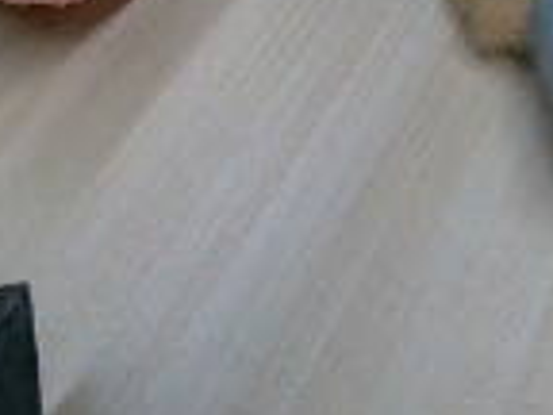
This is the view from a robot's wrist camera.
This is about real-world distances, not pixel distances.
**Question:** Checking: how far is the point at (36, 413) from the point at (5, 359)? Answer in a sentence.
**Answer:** Measured point to point, the point at (36, 413) and the point at (5, 359) are 1.1 cm apart.

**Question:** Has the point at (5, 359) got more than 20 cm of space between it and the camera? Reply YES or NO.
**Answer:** NO.

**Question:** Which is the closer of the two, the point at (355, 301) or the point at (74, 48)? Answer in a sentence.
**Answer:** When the point at (355, 301) and the point at (74, 48) are compared by distance to the camera, the closer is the point at (355, 301).

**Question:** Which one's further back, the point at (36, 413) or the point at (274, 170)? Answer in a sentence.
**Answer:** Between the point at (36, 413) and the point at (274, 170), the one lying at greater depth is the point at (274, 170).

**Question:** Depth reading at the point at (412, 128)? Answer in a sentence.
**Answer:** The point at (412, 128) appears at a camera distance of 12.9 cm.

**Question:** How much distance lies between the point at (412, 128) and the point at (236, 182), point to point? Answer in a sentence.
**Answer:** Taking depth into account, the point at (412, 128) and the point at (236, 182) are 2.8 cm apart.

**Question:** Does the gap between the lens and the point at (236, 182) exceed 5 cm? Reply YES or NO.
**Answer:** YES.

